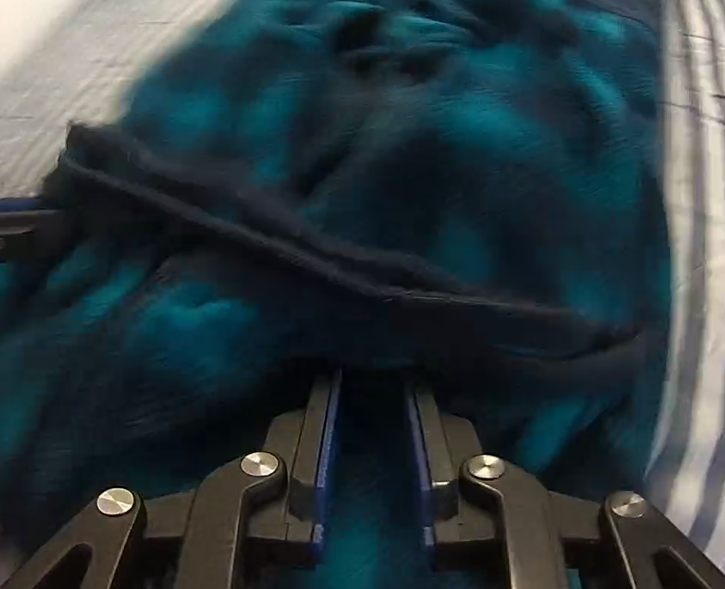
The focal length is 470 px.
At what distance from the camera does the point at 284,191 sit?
16.1 cm

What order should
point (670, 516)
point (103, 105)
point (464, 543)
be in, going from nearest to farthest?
point (464, 543)
point (670, 516)
point (103, 105)

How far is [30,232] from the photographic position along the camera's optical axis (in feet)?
0.504

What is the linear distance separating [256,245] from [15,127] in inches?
13.67

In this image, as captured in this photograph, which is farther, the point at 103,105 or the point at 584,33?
the point at 103,105

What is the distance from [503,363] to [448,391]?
1.5 cm

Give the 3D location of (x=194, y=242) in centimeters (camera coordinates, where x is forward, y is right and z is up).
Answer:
(13.4, -5.1, 1.5)

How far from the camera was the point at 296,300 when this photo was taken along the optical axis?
11.9 centimetres

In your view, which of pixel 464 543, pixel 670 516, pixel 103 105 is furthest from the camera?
pixel 103 105

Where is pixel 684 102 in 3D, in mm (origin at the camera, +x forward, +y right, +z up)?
(195, 176, 100)

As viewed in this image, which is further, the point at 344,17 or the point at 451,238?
the point at 344,17

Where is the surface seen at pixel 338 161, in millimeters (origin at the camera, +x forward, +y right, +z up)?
(160, -8, 46)

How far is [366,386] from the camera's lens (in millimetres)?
118

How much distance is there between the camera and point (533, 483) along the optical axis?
0.074m

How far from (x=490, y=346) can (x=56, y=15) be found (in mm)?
617

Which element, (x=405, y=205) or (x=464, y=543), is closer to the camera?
(x=464, y=543)

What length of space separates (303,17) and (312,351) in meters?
0.176

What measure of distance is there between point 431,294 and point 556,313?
0.109ft

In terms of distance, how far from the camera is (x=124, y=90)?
0.283 m

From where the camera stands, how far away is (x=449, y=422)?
9.5 cm

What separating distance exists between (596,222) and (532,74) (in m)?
0.069

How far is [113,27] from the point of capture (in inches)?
13.71

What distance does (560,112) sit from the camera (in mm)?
154
